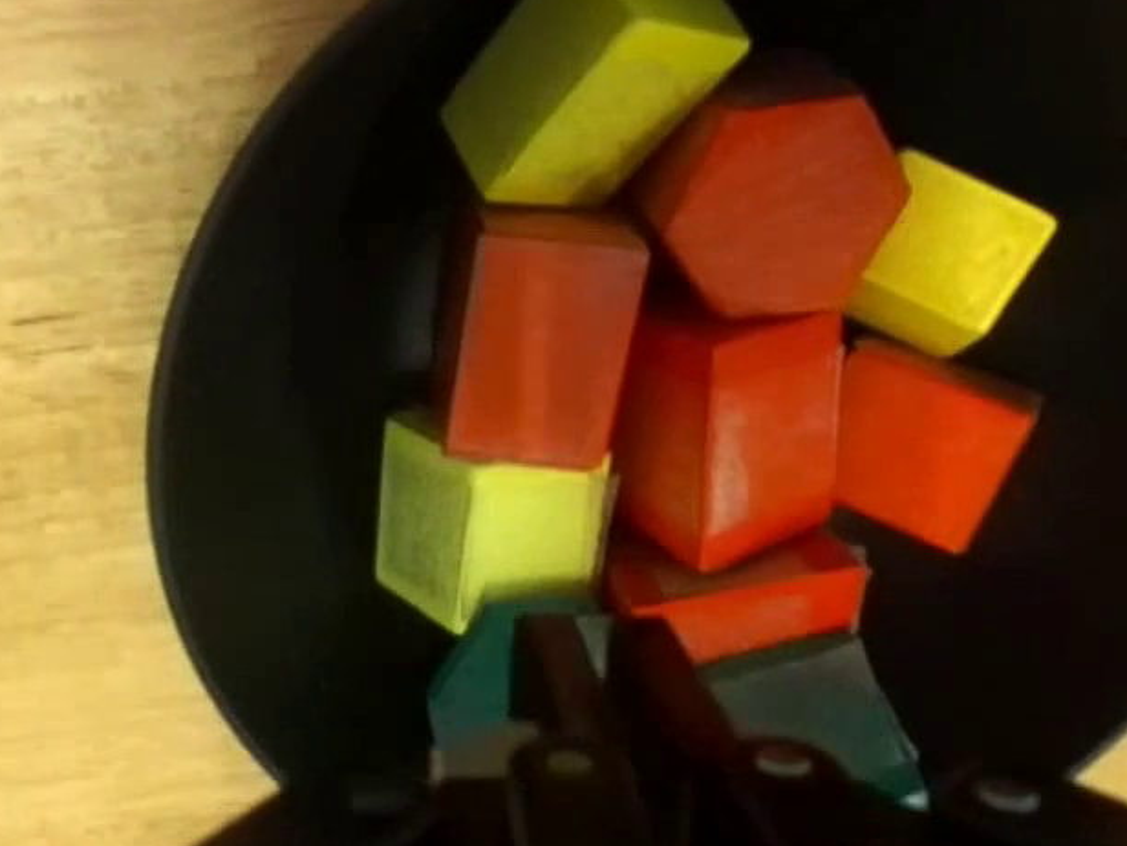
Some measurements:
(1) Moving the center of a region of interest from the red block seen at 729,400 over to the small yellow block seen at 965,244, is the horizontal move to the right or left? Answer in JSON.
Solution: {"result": "right"}
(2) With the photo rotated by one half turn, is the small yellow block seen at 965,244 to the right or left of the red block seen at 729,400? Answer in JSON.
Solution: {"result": "left"}
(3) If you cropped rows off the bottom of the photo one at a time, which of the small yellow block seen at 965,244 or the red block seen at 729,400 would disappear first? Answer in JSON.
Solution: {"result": "the red block"}
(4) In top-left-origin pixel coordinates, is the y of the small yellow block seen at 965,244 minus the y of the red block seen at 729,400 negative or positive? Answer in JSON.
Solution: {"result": "negative"}
